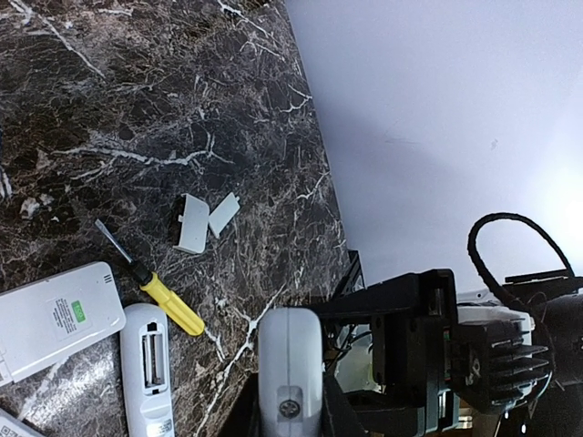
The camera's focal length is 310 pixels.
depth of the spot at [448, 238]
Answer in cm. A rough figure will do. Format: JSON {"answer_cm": 70}
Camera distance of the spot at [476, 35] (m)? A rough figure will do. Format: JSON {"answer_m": 0.52}
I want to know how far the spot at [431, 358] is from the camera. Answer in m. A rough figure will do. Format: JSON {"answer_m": 0.15}
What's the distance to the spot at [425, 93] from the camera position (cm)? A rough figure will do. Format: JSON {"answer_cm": 62}
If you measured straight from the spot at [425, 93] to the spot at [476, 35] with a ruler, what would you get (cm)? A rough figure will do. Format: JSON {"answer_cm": 19}
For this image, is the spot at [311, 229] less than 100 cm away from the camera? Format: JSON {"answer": true}
